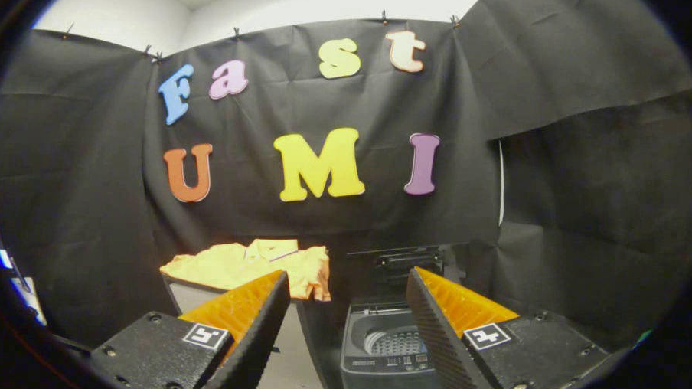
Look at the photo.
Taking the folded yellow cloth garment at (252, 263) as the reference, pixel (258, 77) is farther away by 16.5 inches.
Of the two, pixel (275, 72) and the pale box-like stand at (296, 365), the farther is pixel (275, 72).
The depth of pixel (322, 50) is 38.5 inches.
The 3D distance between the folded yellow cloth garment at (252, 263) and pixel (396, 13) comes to 56.6 inches.
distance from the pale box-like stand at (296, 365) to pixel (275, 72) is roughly 49.5 inches
